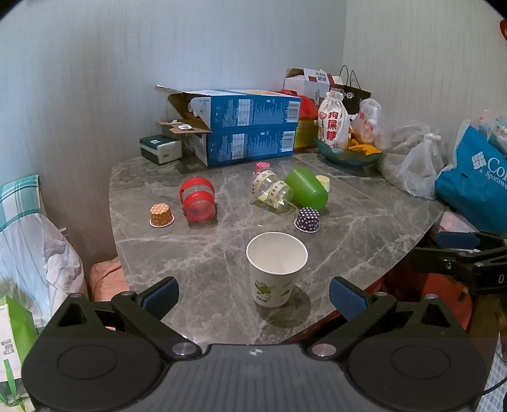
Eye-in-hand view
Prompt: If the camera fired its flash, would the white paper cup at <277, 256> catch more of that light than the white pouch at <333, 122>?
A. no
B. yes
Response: B.

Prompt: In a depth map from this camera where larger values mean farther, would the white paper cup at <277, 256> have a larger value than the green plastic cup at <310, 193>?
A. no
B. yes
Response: A.

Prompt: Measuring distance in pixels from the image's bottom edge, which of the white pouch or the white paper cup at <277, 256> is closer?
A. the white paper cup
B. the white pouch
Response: A.

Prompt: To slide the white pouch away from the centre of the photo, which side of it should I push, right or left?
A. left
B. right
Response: A.

